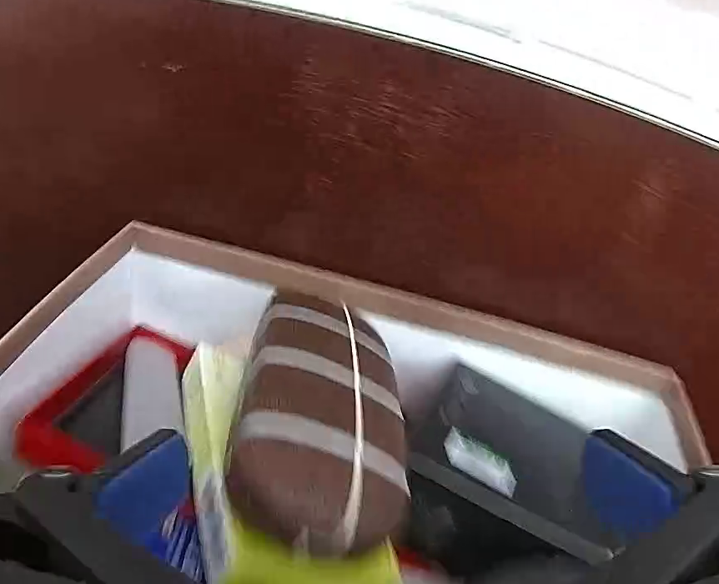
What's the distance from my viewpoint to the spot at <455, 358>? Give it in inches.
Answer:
13.1
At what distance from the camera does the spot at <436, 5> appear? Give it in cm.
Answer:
29.0
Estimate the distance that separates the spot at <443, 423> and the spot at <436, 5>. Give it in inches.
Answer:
8.0
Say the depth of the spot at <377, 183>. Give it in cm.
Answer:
31.1
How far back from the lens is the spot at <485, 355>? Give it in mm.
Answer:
330
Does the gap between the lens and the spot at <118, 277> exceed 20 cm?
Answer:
Yes
